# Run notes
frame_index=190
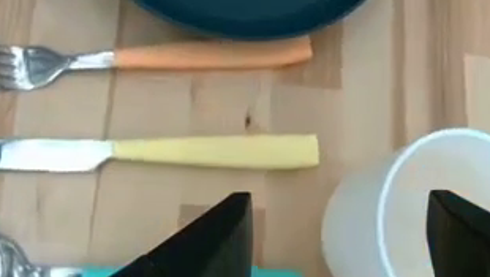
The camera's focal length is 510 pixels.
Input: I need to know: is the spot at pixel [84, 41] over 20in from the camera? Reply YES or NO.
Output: NO
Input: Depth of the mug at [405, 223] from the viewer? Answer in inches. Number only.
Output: 11.5
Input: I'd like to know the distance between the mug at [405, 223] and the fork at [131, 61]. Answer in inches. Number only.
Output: 7.1
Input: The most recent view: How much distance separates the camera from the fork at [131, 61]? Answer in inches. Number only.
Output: 11.2
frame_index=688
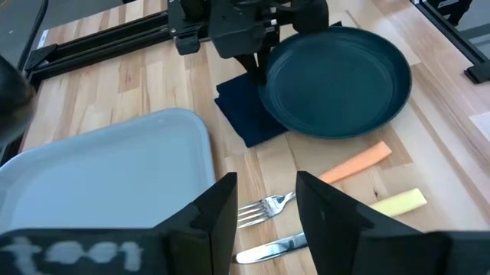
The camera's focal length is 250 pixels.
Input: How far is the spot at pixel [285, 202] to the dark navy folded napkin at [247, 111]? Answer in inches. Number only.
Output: 5.6
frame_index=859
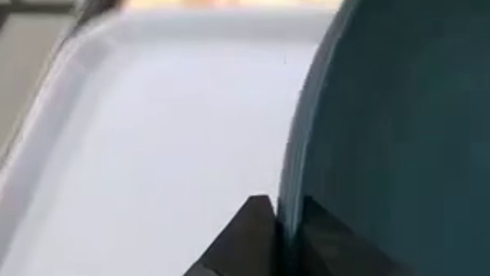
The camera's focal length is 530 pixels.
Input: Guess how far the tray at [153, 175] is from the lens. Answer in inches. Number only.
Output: 14.5
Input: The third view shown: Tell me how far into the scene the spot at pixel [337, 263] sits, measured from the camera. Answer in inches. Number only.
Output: 3.0
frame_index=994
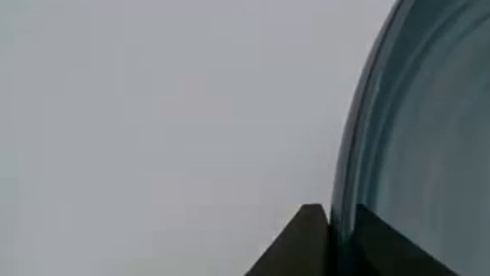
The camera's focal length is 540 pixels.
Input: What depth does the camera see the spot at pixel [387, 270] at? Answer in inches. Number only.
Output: 2.9
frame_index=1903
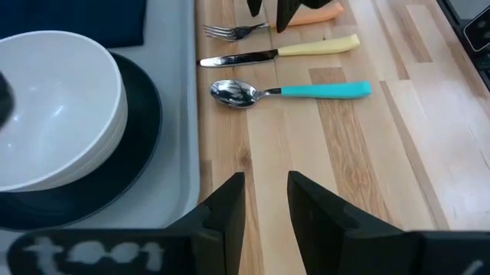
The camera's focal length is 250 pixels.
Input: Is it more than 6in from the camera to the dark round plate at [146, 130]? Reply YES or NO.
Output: YES
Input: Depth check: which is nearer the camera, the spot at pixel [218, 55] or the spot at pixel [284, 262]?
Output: spot at pixel [284, 262]
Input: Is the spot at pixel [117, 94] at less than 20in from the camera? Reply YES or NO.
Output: YES
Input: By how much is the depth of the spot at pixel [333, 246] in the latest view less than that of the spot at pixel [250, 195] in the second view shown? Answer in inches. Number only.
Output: 9.6
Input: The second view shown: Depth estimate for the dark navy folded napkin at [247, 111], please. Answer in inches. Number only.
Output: 14.4
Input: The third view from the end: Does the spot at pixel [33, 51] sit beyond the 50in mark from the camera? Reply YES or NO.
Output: YES
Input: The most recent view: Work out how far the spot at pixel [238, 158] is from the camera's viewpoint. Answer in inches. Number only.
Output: 10.8
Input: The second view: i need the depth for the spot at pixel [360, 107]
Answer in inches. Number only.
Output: 12.7
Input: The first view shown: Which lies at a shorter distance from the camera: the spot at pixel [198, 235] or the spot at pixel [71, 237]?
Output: spot at pixel [198, 235]
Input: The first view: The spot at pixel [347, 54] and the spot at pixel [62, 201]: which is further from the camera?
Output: spot at pixel [347, 54]
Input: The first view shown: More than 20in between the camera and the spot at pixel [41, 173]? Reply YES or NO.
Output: NO
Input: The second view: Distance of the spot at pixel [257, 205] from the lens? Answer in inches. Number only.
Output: 11.8
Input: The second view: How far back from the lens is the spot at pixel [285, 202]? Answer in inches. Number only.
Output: 11.7
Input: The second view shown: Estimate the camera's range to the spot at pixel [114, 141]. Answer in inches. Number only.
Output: 15.4
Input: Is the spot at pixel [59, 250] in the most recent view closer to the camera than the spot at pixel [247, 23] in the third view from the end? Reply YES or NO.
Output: YES
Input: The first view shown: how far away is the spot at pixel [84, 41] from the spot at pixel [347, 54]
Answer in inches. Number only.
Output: 6.0
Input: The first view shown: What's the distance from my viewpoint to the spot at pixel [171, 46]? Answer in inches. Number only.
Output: 11.4
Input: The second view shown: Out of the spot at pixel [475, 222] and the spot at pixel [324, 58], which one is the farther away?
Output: spot at pixel [324, 58]
